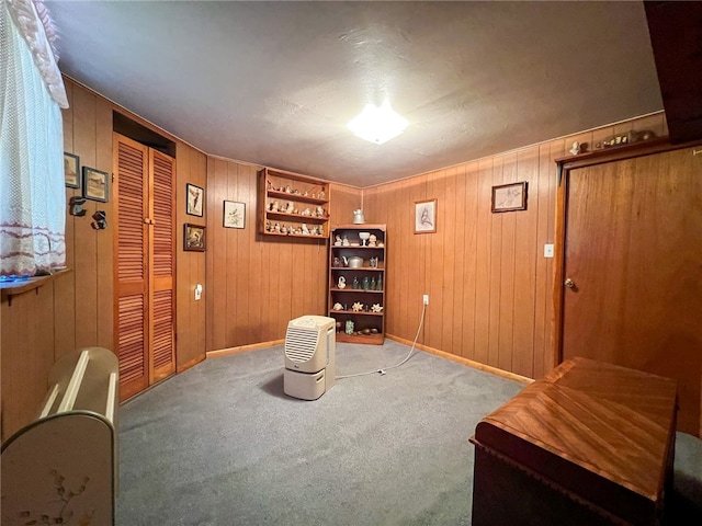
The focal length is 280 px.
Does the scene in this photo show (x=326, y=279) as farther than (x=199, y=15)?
Yes

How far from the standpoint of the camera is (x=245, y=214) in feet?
10.1

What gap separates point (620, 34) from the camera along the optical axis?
3.79 feet

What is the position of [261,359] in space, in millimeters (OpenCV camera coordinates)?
(-904, 982, 2863)

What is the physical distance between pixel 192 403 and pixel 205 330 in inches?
38.3

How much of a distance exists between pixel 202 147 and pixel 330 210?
1.61 m

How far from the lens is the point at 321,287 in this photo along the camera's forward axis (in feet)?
12.2

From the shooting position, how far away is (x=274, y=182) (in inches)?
128

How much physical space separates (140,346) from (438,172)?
10.5ft

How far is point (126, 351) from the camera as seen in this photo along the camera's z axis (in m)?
2.05

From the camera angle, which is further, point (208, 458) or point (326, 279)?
point (326, 279)

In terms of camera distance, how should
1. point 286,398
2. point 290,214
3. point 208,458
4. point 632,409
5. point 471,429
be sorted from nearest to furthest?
point 632,409, point 208,458, point 471,429, point 286,398, point 290,214

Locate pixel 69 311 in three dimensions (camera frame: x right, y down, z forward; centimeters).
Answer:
(-161, 28, 162)

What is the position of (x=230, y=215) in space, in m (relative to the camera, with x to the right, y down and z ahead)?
(-1.27, -0.50, 2.98)

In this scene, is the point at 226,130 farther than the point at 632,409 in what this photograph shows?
Yes

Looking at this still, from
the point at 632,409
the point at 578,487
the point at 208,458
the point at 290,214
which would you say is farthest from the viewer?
the point at 290,214

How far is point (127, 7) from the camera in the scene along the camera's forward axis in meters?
1.06

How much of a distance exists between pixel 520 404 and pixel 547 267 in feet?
5.53

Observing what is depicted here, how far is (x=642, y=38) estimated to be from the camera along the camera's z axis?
1.17 metres

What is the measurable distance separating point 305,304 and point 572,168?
2.94 meters

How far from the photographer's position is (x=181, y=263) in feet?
8.31

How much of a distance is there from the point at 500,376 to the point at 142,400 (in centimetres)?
292

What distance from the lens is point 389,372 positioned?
104 inches
